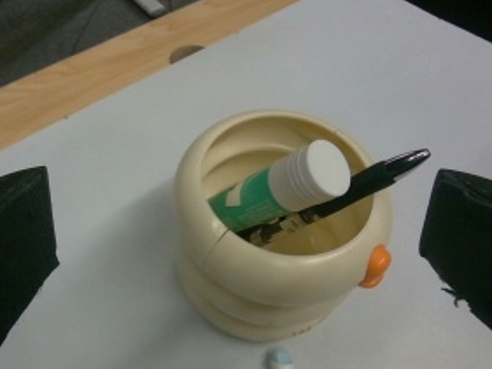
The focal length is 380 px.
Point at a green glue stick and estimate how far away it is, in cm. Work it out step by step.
Pixel: (305, 179)
Opposite edges: (270, 167), (292, 211)
Size in pixels = sqrt((292 - 270)^2 + (211 - 167)^2) = 49 px
True size: about 2.2 cm
Distance = focal length * true size / size in pixels = 380 * 2.2 / 49 = 17.1 cm
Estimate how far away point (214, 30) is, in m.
0.44
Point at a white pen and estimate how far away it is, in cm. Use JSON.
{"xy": [279, 355], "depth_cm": 21.0}
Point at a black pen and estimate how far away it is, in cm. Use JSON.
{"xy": [380, 175], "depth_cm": 16.1}
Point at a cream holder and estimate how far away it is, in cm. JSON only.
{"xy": [265, 291], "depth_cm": 15.6}
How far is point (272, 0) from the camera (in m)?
0.48
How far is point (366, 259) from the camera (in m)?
0.16
